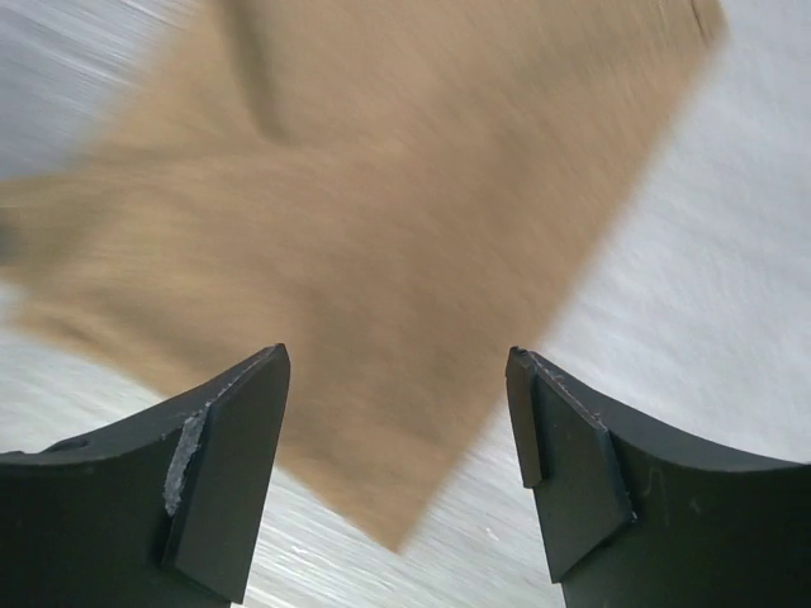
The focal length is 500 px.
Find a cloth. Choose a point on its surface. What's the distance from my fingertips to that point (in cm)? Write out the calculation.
Where the fingertips would meet: at (398, 363), depth ~ 14.9 cm
Cloth: at (375, 186), depth ~ 22.8 cm
Ahead = object depth - fingertip depth = 22.8 - 14.9 = 7.9 cm
Right of the fingertips ~ -1.2 cm
Down from the fingertips ~ -7.2 cm
Straight-line distance = sqrt(ahead**2 + right**2 + down**2) = sqrt(7.9**2 + (-1.2)**2 + (-7.2)**2) = 10.8 cm
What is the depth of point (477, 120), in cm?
22.6
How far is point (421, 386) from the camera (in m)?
0.230
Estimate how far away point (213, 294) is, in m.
0.233
